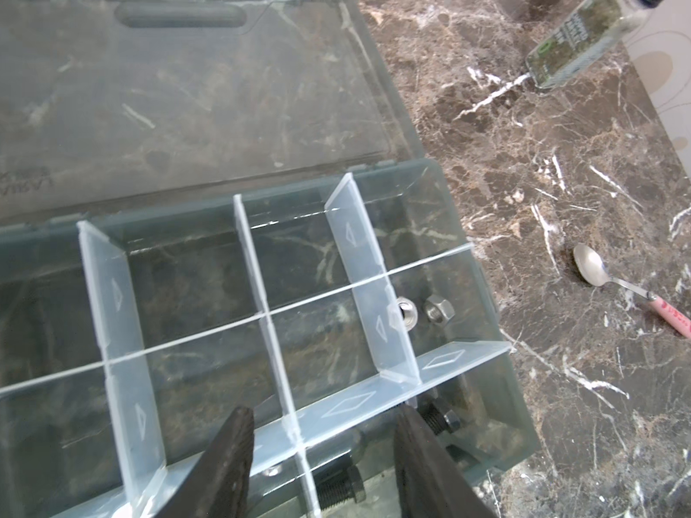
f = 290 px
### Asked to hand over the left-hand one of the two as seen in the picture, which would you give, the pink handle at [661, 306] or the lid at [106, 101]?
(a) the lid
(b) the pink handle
(a) the lid

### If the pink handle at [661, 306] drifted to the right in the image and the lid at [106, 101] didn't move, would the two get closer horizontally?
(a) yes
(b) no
(b) no

